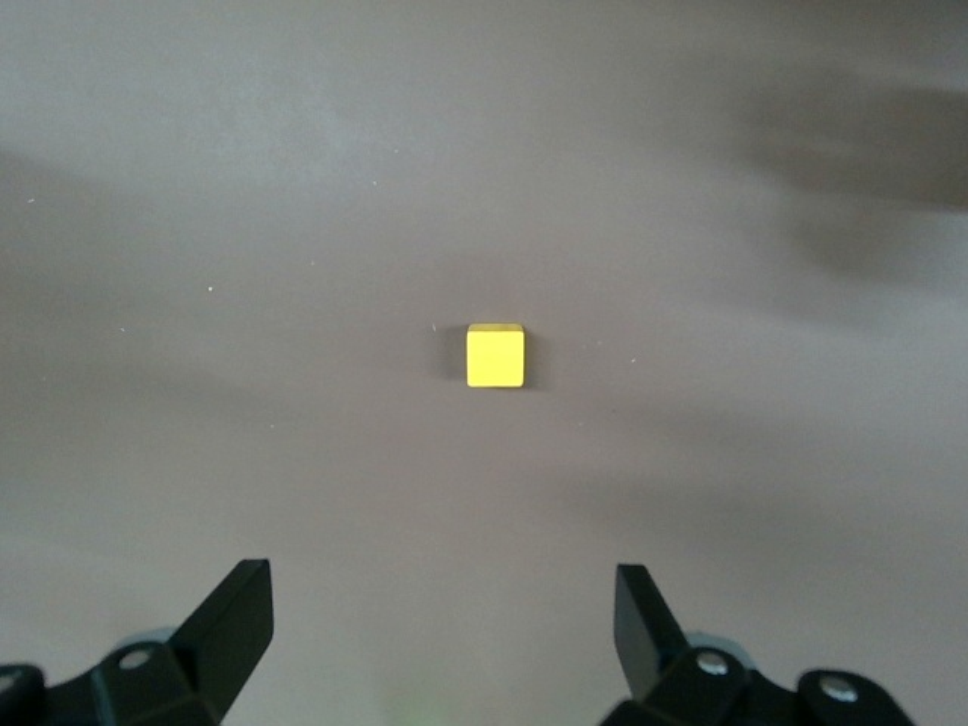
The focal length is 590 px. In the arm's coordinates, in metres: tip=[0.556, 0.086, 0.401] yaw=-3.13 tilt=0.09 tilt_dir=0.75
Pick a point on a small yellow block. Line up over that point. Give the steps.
Small yellow block: pixel (495, 356)
Spot straight below the gripper: (498, 361)
Gap right in the image ≈ -0.003 m
Gap up in the image ≈ 0.005 m
Image right, in the arm's axes = (cos(yaw), sin(yaw)) = (cos(-3.13), sin(-3.13)) = (-1.000, -0.012)
Image up, in the arm's axes = (-sin(yaw), cos(yaw)) = (0.012, -1.000)
Move = gap right × image right + gap up × image up = -0.003 × (-1.000, -0.012) + 0.005 × (0.012, -1.000) = (0.003, -0.005) m
Goal = tip + move = (0.556, 0.086) + (0.003, -0.005) = (0.559, 0.081) m
Length of the move = √(0.003² + (-0.005)²) = 0.006 m
Lined up to begin with (within 0.02 m)? 0.006 < 0.02, so yes
